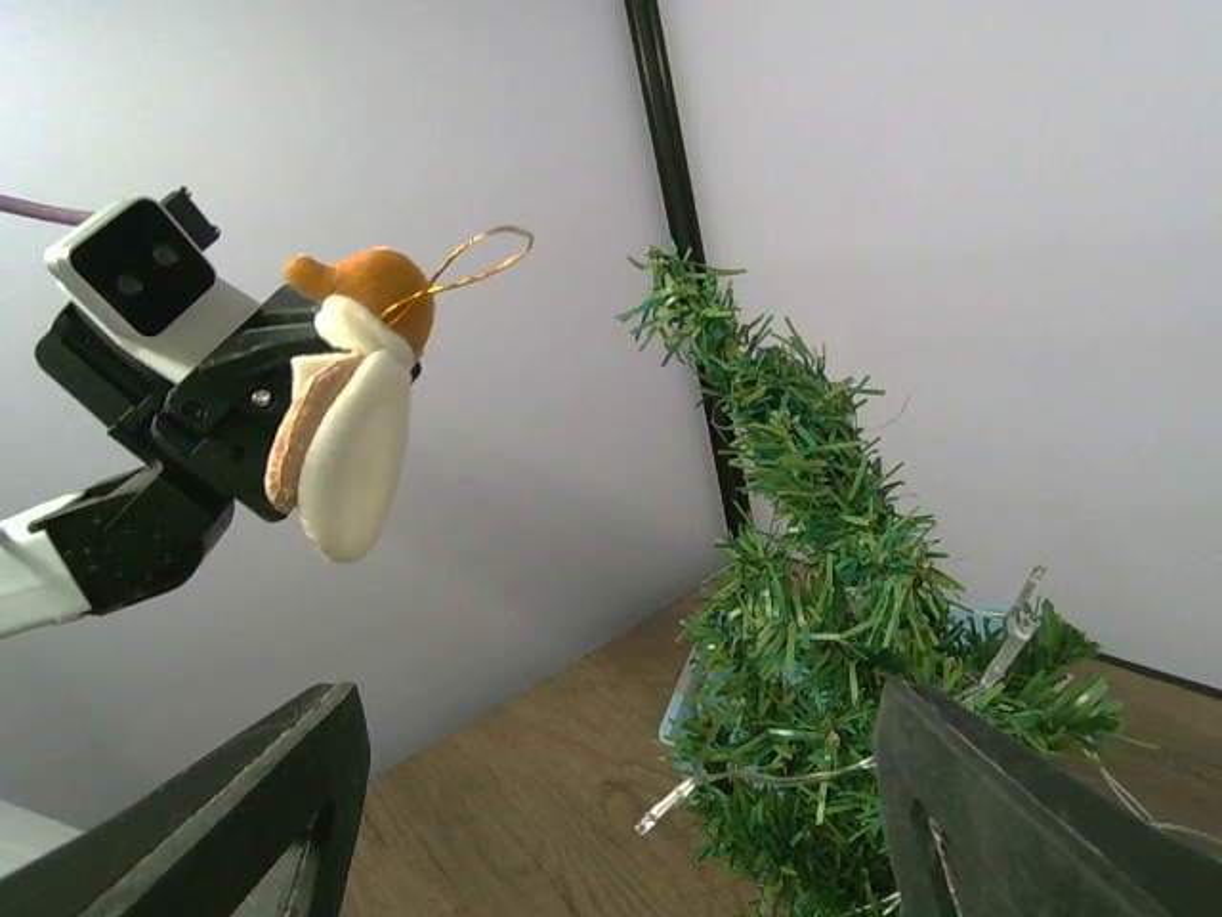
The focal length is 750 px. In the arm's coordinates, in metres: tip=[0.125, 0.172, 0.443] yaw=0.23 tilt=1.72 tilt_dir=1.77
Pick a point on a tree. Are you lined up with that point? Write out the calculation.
Tree: at (833, 600)
Going straight down, the gripper lands: below the image
Gap right in the image ≈ 0.055 m
Gap up in the image ≈ 0.129 m
Image right, in the arm's axes = (cos(yaw), sin(yaw)) = (cos(0.23), sin(0.23)) = (0.974, 0.228)
Image up, in the arm's axes = (-sin(yaw), cos(yaw)) = (-0.228, 0.974)
Move = gap right * image right + gap up * image up = 0.055 * (0.974, 0.228) + 0.129 * (-0.228, 0.974) = (0.024, 0.138) m
Goal = tip + move = (0.125, 0.172) + (0.024, 0.138) = (0.149, 0.310) m
Length of the move = sqrt(0.024^2 + 0.138^2) = 0.140 m
Lined up (within 0.02 m)? 0.140 >= 0.02, so no
